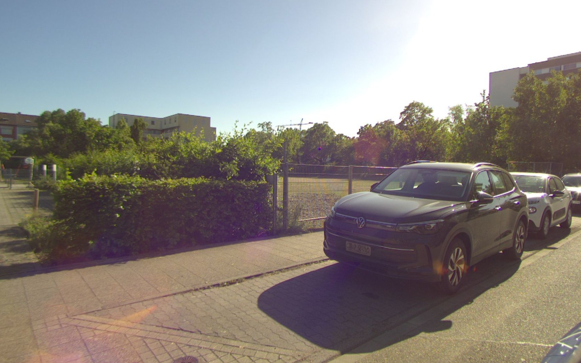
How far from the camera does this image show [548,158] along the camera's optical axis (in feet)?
83.2

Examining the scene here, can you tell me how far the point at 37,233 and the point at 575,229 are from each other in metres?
12.5

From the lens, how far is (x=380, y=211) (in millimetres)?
4362

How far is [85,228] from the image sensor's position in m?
5.16

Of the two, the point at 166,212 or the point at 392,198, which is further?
the point at 166,212

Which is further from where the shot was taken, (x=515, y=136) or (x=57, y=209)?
(x=515, y=136)

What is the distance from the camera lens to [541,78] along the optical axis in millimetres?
26020

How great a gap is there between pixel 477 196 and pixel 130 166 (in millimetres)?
8410

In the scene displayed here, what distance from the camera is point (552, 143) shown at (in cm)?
2455

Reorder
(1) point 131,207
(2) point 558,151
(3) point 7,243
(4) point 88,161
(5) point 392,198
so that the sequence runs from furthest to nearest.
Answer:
1. (2) point 558,151
2. (4) point 88,161
3. (3) point 7,243
4. (1) point 131,207
5. (5) point 392,198

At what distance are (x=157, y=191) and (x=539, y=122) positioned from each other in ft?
90.3

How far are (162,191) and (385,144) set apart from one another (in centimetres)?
5428

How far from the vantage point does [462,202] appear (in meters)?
4.60

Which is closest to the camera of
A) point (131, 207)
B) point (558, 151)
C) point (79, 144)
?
point (131, 207)

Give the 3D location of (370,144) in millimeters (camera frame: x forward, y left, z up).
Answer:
(68901, -15950, 7047)

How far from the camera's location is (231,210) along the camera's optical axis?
7.17 m

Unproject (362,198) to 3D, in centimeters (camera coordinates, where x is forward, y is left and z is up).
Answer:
(506, -104, -24)

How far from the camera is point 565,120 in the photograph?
2408cm

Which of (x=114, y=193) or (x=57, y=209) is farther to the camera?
(x=114, y=193)

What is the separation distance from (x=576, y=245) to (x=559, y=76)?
2663 centimetres

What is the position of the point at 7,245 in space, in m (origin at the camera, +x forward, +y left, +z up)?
(6.30, 5.12, -1.12)

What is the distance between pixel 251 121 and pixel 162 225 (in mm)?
3215

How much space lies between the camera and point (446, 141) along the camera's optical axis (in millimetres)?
52526
